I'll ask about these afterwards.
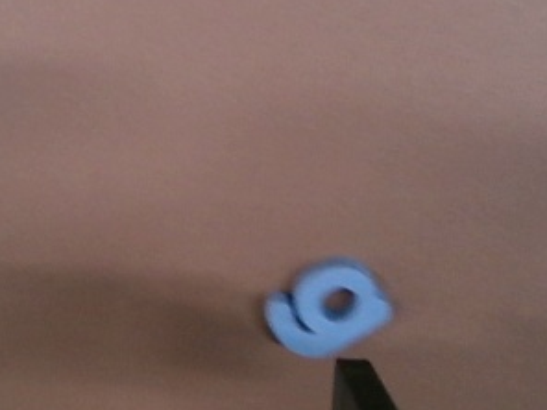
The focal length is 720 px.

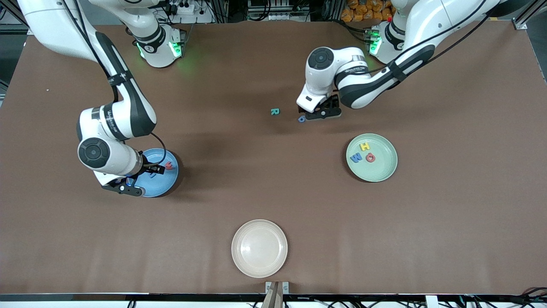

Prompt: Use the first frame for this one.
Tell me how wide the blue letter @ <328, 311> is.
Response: The span of the blue letter @ <328, 311> from edge to edge is 35 millimetres.

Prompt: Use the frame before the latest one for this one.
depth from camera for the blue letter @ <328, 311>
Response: The camera sees the blue letter @ <328, 311> at a depth of 215 millimetres.

